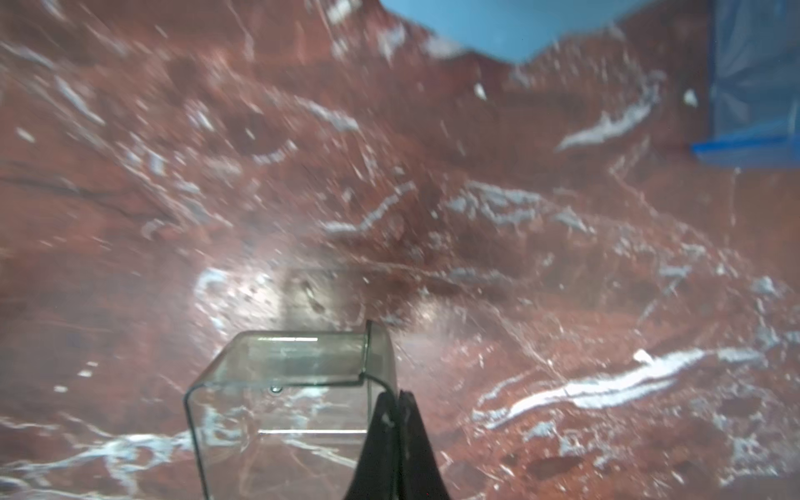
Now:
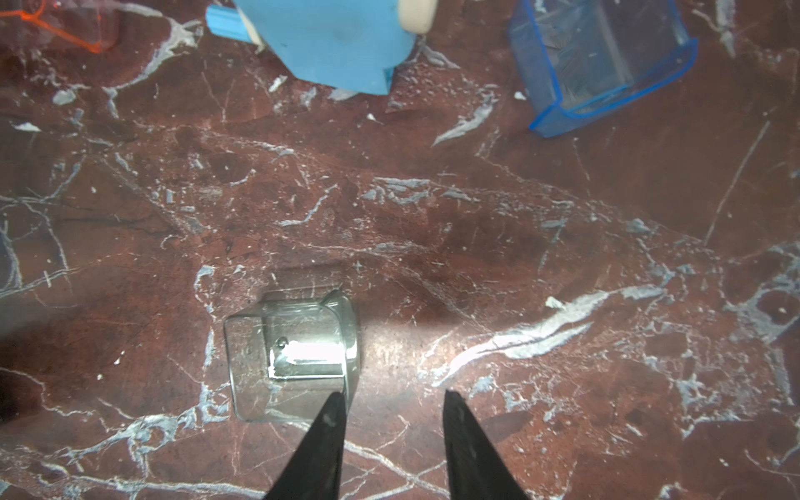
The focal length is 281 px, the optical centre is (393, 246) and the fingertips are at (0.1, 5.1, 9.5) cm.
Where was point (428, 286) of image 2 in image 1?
[506, 324]
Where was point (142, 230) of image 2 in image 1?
[113, 208]
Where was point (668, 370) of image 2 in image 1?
[731, 429]
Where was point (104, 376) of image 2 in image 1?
[68, 388]
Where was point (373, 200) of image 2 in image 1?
[460, 212]
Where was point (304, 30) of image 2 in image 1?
out of view
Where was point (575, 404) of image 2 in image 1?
[629, 452]
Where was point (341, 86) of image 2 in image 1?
[443, 34]
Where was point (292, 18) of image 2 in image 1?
out of view
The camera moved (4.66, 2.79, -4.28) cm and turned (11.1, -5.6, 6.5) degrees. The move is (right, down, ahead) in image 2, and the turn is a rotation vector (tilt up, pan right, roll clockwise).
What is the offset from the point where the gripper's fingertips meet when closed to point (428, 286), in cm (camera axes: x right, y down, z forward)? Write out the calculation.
Same point in image 1: (506, 324)
Lens distortion: small
Without the rotation = (506, 324) rotated by (-11.1, 5.6, -6.5) degrees = (562, 375)
Shift in x = 562 - 428 = 134 px
Pixels from centre = 562 - 393 = 169 px
Depth = (focal length × move right - pixels from centre × move ahead) / shift = (281 × 4.66 - 169 × (-4.28)) / 134 = (1309.46 - (-723.32)) / 134 = 2032.78 / 134 = 15.2 cm
Right of the camera ≈ 1.9 cm
Down from the camera ≈ 2.0 cm
From the fingertips = (right, down, depth) - fingertips = (1.9, 2.0, 15.2) - (0.1, 5.1, 9.5) = (1.8, -3.1, 5.7) cm
Between the fingers? no
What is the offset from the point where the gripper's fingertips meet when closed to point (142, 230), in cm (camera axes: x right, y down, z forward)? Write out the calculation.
Same point in image 1: (113, 208)
Lens distortion: small
Without the rotation = (113, 208) rotated by (-11.1, 5.6, -6.5) degrees = (163, 291)
Shift in y = 291 - 230 = 61 px
Pixels from centre = 291 - 246 = 45 px
Depth = (focal length × move down - pixels from centre × move ahead) / shift = (281 × 2.79 - 45 × (-4.28)) / 61 = (783.99 - (-192.6)) / 61 = 976.59 / 61 = 16.0 cm
Right of the camera = (x - centre x) × depth / focal length = (142 - 393) × 16.0 / 281 = -14.3 cm
Down from the camera = (y - centre y) × depth / focal length = (230 - 246) × 16.0 / 281 = -0.9 cm
From the fingertips = (right, down, depth) - fingertips = (-14.3, -0.9, 16.0) - (0.1, 5.1, 9.5) = (-14.4, -6.0, 6.5) cm
Between the fingers? no
